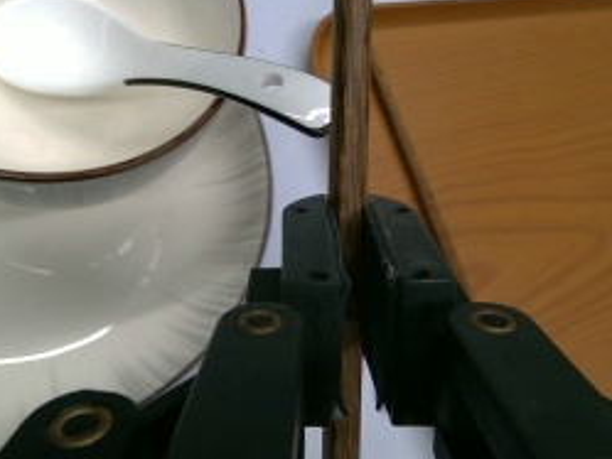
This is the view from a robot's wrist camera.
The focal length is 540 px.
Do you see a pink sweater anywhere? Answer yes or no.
No
Estimate depth: the surface at x=303, y=281. Give it in centimeters.
8 centimetres
please estimate depth for the chopstick @ x=350, y=84
Give it in centimeters.
9 centimetres
